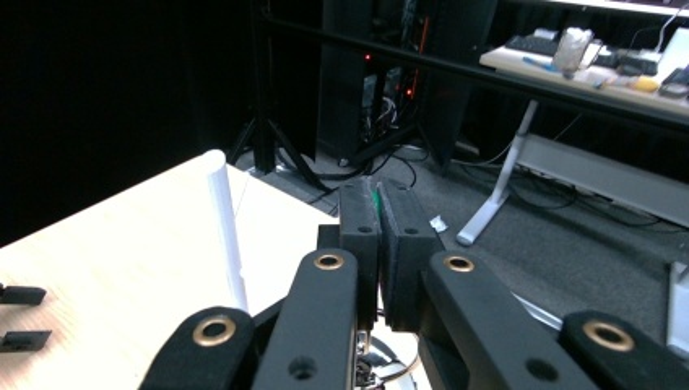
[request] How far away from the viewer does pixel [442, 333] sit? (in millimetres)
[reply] 70 millimetres
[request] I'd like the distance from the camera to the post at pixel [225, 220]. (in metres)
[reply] 0.29 metres
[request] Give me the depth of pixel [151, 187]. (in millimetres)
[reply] 661 millimetres
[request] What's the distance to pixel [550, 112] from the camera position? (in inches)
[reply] 63 inches
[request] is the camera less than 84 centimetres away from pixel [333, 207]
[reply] nope
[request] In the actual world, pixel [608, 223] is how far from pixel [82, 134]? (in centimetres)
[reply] 206 centimetres
